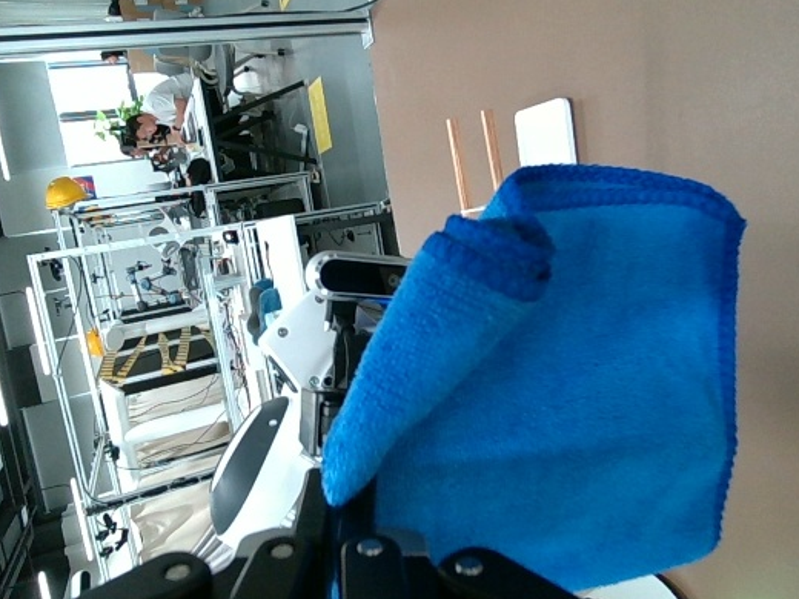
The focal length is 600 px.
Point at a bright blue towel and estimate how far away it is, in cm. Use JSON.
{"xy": [538, 413], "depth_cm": 14.3}
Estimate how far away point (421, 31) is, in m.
1.039
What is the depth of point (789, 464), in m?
0.557
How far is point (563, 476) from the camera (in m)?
0.145
